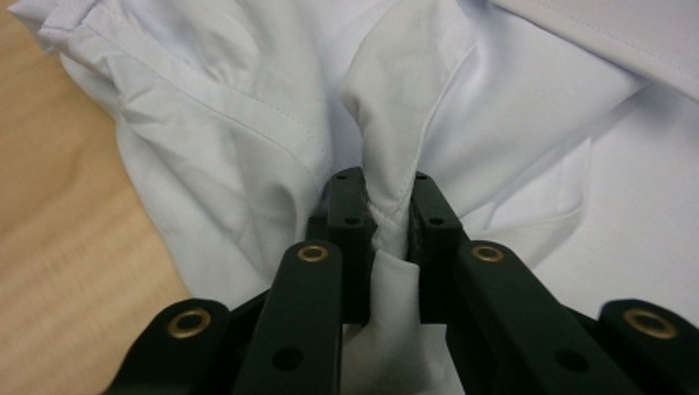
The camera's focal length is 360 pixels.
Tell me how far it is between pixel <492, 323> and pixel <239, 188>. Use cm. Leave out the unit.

7

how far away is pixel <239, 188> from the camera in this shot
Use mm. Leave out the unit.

99

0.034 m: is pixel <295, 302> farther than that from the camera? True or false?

True.

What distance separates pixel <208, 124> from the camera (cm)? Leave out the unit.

11

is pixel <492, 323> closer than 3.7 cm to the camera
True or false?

False.

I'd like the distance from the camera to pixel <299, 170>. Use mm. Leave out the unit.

99

